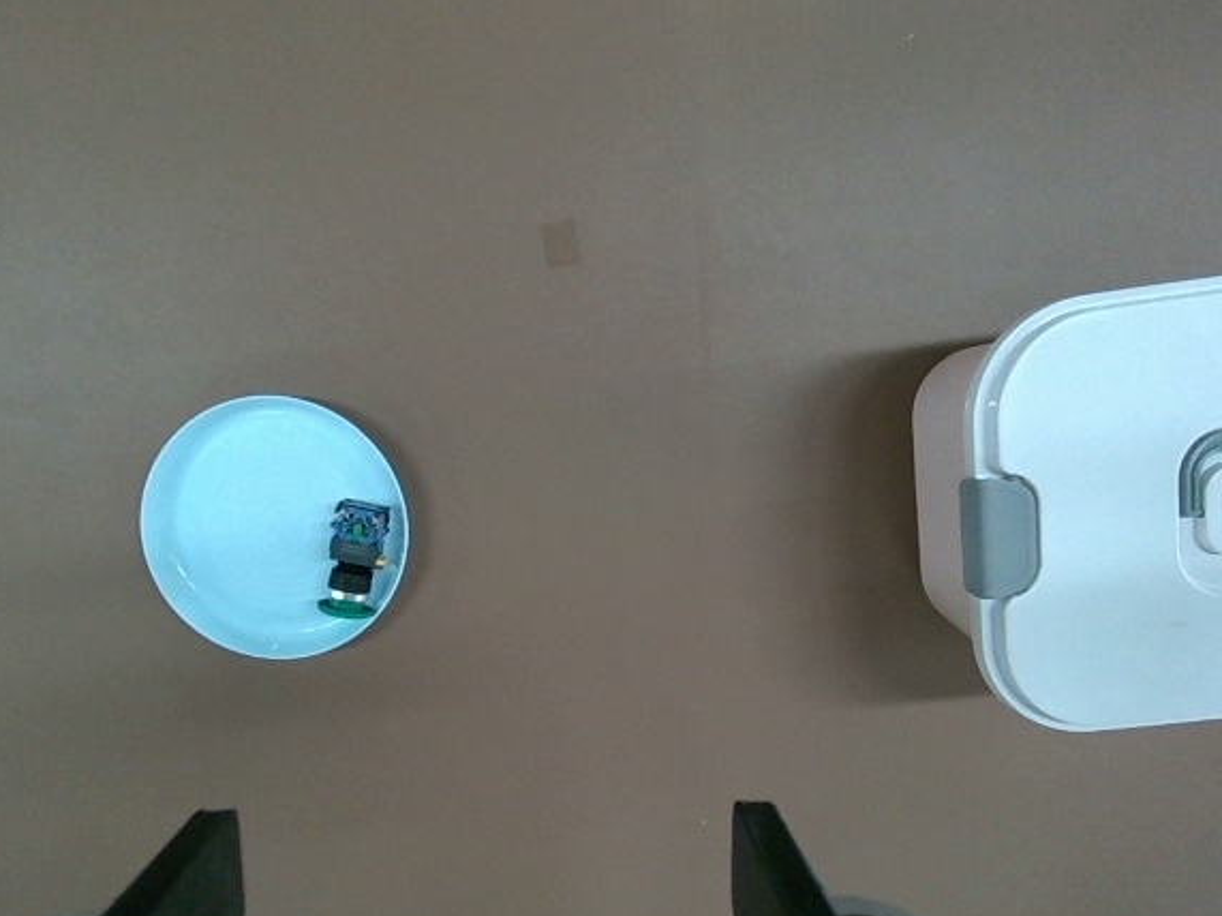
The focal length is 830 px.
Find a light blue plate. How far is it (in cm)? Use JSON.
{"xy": [245, 486], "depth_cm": 58.0}
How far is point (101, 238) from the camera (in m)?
0.556
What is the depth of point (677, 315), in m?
0.564
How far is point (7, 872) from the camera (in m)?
0.625
